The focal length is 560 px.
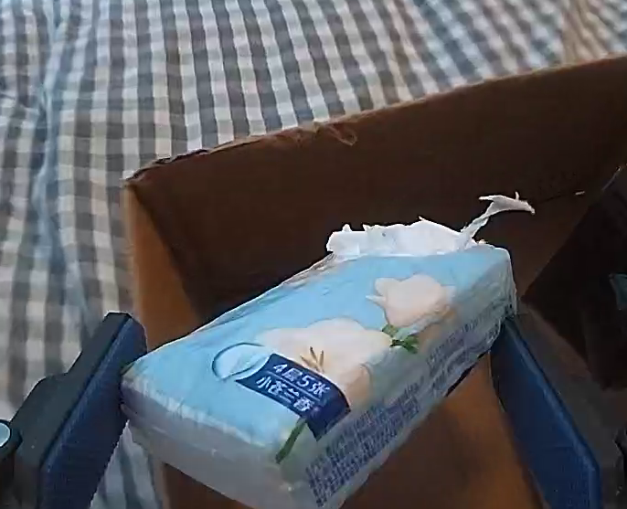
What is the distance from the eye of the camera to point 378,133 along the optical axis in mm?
184

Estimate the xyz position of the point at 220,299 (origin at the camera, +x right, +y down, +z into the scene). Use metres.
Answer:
(-0.041, 0.020, 0.245)

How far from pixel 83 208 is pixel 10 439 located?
0.735 ft

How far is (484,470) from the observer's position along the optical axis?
221 mm

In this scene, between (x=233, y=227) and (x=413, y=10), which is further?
(x=413, y=10)

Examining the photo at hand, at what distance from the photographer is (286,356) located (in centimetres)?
8.8

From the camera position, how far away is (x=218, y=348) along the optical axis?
0.094 m

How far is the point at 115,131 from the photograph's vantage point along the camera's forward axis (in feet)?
0.992

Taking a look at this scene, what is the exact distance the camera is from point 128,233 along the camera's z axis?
0.159 meters

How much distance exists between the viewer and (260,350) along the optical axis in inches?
3.56

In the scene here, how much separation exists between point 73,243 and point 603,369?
9.51 inches

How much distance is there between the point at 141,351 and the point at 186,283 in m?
0.109

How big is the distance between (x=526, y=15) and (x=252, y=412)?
0.363 metres

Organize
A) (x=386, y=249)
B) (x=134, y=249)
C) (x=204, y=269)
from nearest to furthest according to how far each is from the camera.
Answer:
1. (x=386, y=249)
2. (x=134, y=249)
3. (x=204, y=269)

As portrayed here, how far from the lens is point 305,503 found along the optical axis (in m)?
0.078

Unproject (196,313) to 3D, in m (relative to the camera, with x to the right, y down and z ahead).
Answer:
(-0.046, 0.024, 0.217)

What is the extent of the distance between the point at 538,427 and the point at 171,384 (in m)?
0.063

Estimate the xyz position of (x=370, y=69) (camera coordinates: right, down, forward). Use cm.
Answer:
(3.6, -11.4, 33.6)

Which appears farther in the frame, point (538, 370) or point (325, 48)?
point (325, 48)

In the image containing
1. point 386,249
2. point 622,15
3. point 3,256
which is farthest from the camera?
point 622,15

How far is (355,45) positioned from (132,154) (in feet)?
0.524

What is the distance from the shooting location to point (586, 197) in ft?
0.909

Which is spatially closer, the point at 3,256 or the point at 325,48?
the point at 3,256
